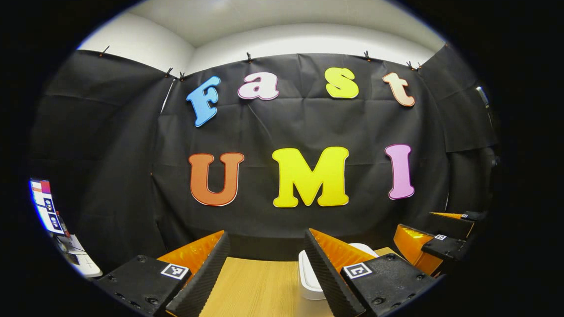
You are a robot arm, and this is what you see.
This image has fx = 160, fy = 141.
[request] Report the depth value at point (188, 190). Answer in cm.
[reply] About 67.5 cm
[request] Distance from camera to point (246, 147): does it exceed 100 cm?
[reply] Nope
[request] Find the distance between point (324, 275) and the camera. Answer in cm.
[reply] About 7.3 cm
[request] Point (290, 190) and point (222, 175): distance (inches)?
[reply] About 12.8 in
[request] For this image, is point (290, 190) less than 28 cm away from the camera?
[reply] Nope
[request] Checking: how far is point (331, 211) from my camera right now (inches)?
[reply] About 24.9 in
